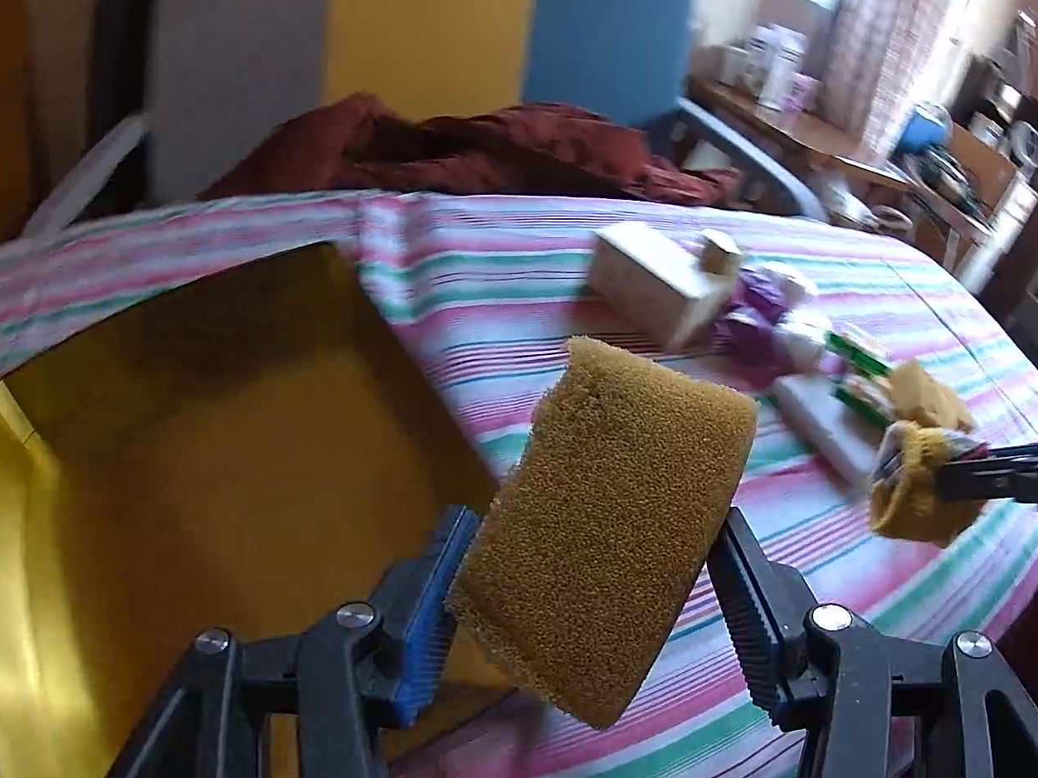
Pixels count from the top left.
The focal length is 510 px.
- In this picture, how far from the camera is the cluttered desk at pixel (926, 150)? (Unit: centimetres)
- 156.2 cm.
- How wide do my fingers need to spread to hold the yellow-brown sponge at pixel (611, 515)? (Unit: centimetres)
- 4.5 cm.
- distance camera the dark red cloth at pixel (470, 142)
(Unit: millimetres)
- 554 mm.
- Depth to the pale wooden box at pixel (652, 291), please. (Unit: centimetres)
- 36.1 cm.
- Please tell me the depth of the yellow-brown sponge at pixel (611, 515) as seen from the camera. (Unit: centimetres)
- 10.0 cm.
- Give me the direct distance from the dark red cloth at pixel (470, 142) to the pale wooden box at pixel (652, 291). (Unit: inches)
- 13.8 in.
